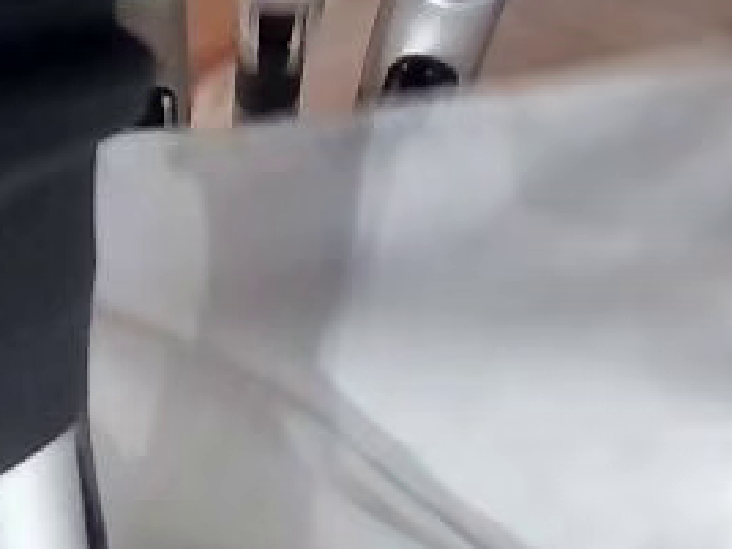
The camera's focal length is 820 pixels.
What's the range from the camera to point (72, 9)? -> Around 5 centimeters.
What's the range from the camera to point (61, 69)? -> Around 5 centimeters.
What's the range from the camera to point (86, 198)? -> Around 6 centimeters.
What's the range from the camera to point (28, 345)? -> Around 7 centimeters.
